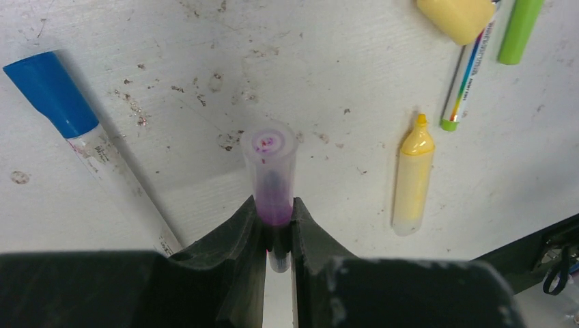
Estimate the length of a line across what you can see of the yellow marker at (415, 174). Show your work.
Real size ≈ 2.2 cm
Edge pixels: (397, 172), (429, 177)
Size in the image = √((429 - 397)² + (177 - 172)²) = 32 px
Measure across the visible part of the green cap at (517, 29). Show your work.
Real size ≈ 1.3 cm
Edge pixels: (508, 26), (529, 34)
Size in the image = √((529 - 508)² + (34 - 26)²) = 22 px
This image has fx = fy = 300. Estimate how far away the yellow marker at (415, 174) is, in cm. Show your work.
Depth = focal length × real size / size in the image = 300 × 2.2 / 32 = 20.6 cm
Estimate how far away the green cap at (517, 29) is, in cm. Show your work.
Depth = focal length × real size / size in the image = 300 × 1.3 / 22 = 17.7 cm
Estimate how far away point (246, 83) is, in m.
0.146
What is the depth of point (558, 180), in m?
0.297
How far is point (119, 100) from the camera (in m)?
0.131
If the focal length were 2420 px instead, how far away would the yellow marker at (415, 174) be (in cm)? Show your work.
Depth = focal length × real size / size in the image = 2420 × 2.2 / 32 = 166.4 cm
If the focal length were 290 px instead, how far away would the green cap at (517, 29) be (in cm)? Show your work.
Depth = focal length × real size / size in the image = 290 × 1.3 / 22 = 17.1 cm
